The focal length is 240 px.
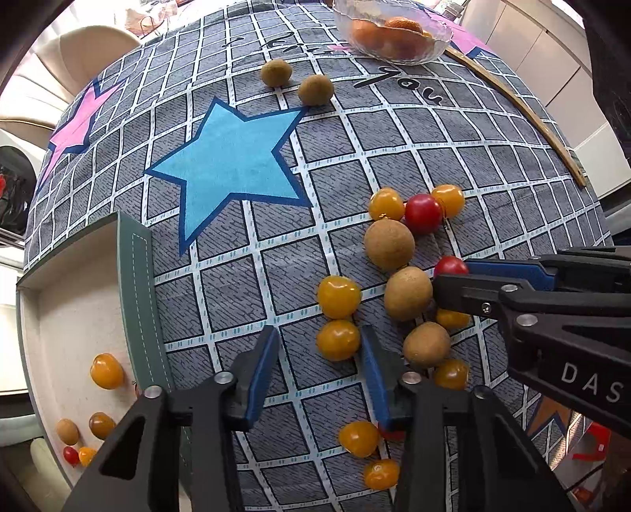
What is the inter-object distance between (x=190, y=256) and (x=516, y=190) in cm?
25.1

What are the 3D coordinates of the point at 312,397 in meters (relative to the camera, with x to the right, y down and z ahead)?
(-0.003, 0.072, 0.121)

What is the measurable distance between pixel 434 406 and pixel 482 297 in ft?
0.168

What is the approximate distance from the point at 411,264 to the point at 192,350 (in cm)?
13.9

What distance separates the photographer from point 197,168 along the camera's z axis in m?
0.148

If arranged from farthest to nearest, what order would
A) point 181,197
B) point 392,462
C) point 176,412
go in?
point 181,197 → point 392,462 → point 176,412

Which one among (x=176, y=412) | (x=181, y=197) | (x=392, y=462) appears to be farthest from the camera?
(x=181, y=197)

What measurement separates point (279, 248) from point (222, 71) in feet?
0.650

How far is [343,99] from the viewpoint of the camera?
0.159m

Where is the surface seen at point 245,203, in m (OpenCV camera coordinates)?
(-0.044, -0.040, 0.141)

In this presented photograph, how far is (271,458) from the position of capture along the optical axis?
11.3 cm

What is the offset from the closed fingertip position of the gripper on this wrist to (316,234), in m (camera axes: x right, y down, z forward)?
(-0.001, -0.054, 0.007)

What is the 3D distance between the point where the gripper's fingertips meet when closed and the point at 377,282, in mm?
43

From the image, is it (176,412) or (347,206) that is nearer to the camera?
(176,412)

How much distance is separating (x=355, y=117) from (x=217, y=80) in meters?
0.134

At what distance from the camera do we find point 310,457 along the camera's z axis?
0.113 m

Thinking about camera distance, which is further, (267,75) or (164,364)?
(267,75)

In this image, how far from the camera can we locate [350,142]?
0.492ft

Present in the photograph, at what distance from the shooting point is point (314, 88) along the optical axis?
0.139 metres

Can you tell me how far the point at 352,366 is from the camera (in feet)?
0.409

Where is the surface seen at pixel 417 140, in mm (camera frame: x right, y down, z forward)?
(73, -94, 150)

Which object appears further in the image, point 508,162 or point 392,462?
point 508,162

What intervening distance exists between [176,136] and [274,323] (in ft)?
0.556

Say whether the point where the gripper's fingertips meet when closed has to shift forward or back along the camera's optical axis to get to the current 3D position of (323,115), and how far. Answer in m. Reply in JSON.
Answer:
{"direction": "forward", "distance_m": 0.024}

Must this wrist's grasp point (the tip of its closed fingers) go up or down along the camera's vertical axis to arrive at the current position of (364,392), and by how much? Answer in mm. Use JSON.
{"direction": "down", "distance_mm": 34}

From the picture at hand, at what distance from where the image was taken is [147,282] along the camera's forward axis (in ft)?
0.404

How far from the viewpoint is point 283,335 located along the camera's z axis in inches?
5.00
